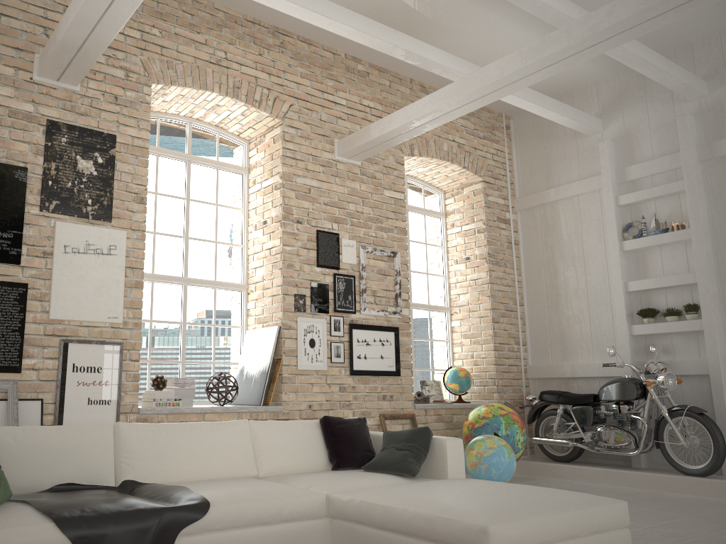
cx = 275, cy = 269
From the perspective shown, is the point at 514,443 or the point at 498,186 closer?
the point at 514,443

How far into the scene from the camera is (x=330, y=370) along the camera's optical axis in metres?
6.36

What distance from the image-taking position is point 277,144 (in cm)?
654

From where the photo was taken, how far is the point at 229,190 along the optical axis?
686 cm

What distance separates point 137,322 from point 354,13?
10.8 ft

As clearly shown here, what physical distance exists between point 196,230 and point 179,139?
3.22 feet

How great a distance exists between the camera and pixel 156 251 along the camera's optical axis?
20.5 feet

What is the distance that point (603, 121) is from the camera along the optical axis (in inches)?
304

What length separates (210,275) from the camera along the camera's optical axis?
6554 mm

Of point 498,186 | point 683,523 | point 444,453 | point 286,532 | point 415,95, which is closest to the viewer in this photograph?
point 286,532

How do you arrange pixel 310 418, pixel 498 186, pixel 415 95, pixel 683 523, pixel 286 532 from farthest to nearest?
pixel 498 186 → pixel 415 95 → pixel 310 418 → pixel 683 523 → pixel 286 532

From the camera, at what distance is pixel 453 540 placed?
2804mm

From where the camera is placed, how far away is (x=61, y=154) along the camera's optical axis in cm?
515

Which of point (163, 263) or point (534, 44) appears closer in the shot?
point (534, 44)

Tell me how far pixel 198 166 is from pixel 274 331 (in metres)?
1.96

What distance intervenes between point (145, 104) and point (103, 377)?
243cm

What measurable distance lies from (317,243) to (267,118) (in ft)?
4.55

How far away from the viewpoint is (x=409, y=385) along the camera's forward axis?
22.8 ft

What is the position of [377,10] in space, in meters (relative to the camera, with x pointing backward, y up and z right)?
(-6.41, 2.62, 1.03)

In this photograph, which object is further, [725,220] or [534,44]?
[725,220]

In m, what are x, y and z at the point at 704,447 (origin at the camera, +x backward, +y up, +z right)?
(-6.10, -1.73, 4.14)

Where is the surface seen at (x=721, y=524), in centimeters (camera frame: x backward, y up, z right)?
(-474, -192, 334)

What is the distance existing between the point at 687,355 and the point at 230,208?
200 inches
